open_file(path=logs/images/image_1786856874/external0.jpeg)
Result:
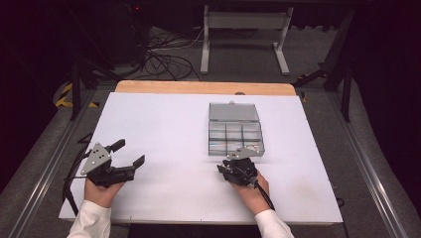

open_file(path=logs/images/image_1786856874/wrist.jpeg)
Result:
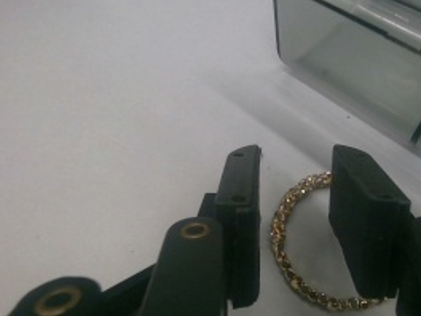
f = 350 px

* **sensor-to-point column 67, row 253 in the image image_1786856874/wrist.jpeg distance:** 0.122 meters
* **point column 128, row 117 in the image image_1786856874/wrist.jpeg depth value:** 0.148 meters
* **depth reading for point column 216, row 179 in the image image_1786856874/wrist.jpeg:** 0.126 meters
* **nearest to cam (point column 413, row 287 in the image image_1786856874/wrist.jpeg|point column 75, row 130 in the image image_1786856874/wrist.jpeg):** Point column 413, row 287 in the image image_1786856874/wrist.jpeg
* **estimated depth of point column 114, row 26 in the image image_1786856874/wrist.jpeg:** 0.180 meters
